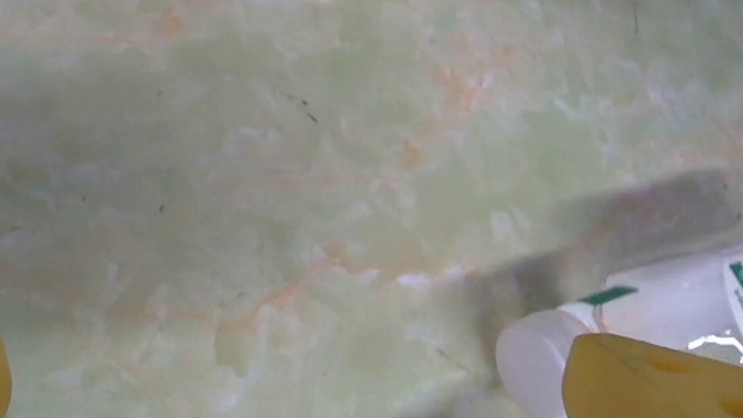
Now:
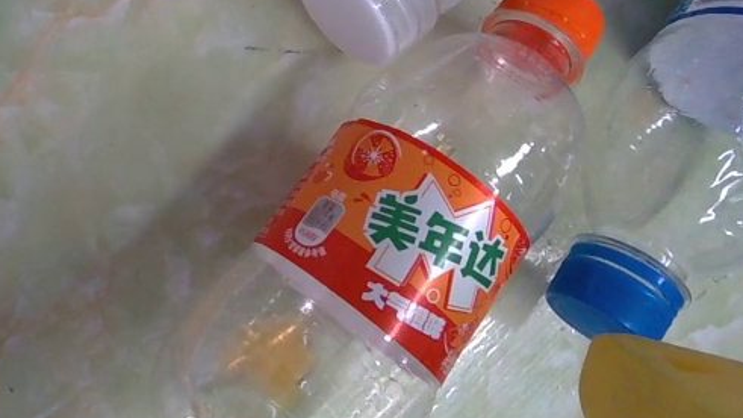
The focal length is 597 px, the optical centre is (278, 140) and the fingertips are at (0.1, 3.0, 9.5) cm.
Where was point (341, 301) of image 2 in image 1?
out of view
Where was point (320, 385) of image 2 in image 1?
out of view
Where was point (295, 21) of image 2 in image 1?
[476, 347]
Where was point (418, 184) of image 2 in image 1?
out of view
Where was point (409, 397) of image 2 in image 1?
out of view
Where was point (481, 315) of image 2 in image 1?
out of view
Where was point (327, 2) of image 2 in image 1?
[522, 357]
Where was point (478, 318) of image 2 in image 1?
out of view
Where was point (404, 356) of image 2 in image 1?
out of view
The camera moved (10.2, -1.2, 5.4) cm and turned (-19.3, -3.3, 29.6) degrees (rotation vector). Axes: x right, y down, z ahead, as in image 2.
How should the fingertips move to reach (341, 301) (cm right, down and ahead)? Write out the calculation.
Same point in image 1: out of view, so can't triangulate
Depth by eye: about 12.7 cm
Right of the camera = (x - centre x) * depth / focal length = (341 - 278) * 12.7 / 597 = 1.3 cm
Down from the camera = (y - centre y) * depth / focal length = (301 - 140) * 12.7 / 597 = 3.4 cm
Offset = (right, down, depth) - fingertips = (1.3, 3.4, 12.7) - (0.1, 3.0, 9.5) = (1.2, 0.4, 3.2) cm
If I closed now, would that point be between the fingertips? no
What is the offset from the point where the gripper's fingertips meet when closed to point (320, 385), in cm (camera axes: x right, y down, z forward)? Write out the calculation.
Same point in image 1: out of view, so can't triangulate
Depth by eye: about 12.7 cm
Right of the camera = (x - centre x) * depth / focal length = (320 - 278) * 12.7 / 597 = 0.9 cm
Down from the camera = (y - centre y) * depth / focal length = (385 - 140) * 12.7 / 597 = 5.2 cm
Offset = (right, down, depth) - fingertips = (0.9, 5.2, 12.7) - (0.1, 3.0, 9.5) = (0.8, 2.2, 3.2) cm
If I closed now, would that point be between the fingertips? no
